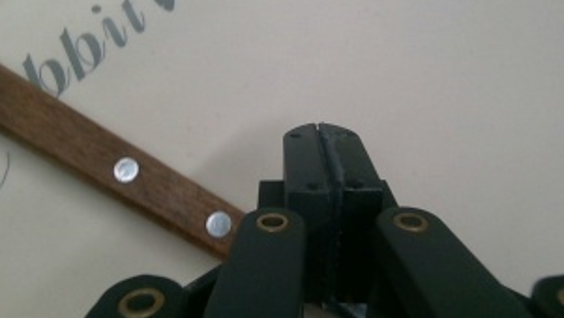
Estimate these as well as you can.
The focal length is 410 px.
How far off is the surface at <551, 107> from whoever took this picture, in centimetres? The camera is separated from the surface at <551, 107> by 14.2cm.
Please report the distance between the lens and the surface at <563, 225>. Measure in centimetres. The range from the camera to the surface at <563, 225> is 12.8cm.
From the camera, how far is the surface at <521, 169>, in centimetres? The surface at <521, 169> appears at a camera distance of 13.2cm.
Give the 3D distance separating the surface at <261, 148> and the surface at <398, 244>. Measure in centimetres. The vector from the surface at <261, 148> to the surface at <398, 244> has a length of 6.1cm.
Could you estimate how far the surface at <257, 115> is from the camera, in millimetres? The surface at <257, 115> is at a depth of 124mm.
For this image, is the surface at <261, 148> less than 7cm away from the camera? no
